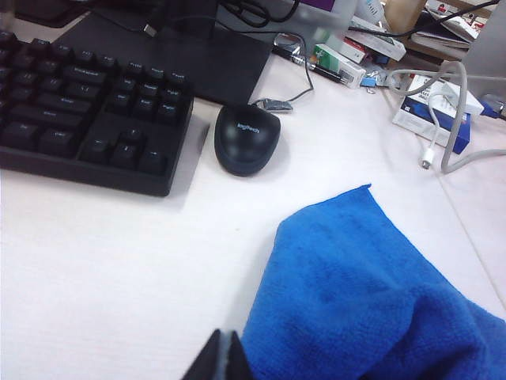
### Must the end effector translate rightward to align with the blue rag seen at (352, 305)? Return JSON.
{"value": true}

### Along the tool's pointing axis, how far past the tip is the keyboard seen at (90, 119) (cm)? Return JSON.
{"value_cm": 21.0}

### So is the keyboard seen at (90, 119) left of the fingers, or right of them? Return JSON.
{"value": "left"}

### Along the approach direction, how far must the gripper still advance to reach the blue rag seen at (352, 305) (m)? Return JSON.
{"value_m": 0.069}

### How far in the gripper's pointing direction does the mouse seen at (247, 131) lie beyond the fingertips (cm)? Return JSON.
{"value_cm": 24.1}

